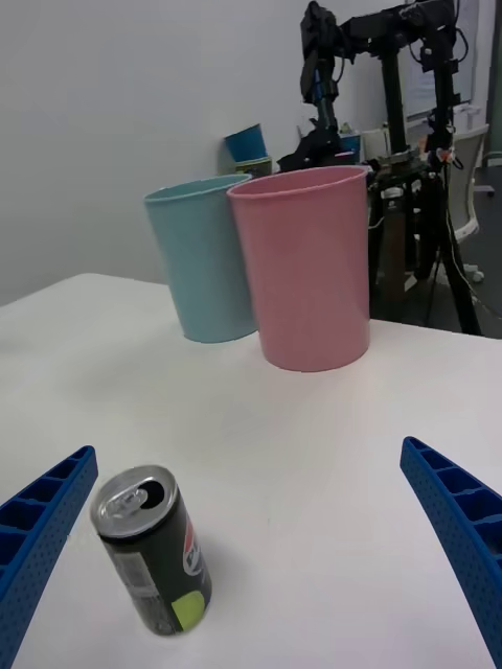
Input: Find the depth of the spot at pixel column 369, row 42. I need it in meters.
Output: Approximately 0.756 meters.
Input: i need the depth for the spot at pixel column 430, row 370
I need it in meters.
Output: Roughly 0.478 meters.
Input: camera to the spot at pixel column 209, row 368 distance pls
I need it in meters.
Output: Close to 0.569 meters.
Input: How far is the spot at pixel column 342, row 343 from me, looking through this camera in meters?
Output: Somewhere near 0.502 meters.
Input: I'd like the distance from the camera to the spot at pixel column 39, row 197. I need it in meters.
Output: Somewhere near 1.486 meters.
Input: How far is the spot at pixel column 201, row 40 from where the picture was taken in meters?
Output: About 1.887 meters from the camera.
Input: Work out how far the spot at pixel column 430, row 370 is from the spot at pixel column 201, row 40. I need it in meters.
Output: Looks like 2.048 meters.
